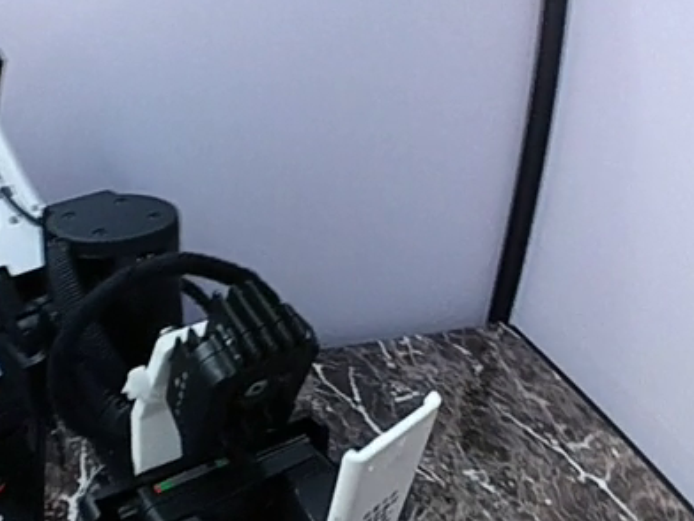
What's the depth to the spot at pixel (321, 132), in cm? 77.3 centimeters
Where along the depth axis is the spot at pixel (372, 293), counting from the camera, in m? 0.920 meters
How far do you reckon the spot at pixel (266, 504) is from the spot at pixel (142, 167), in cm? 57.1 centimeters
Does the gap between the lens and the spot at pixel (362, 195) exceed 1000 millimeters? No
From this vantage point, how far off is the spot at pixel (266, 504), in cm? 20.8 centimeters
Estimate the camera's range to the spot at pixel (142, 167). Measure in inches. 27.4 inches
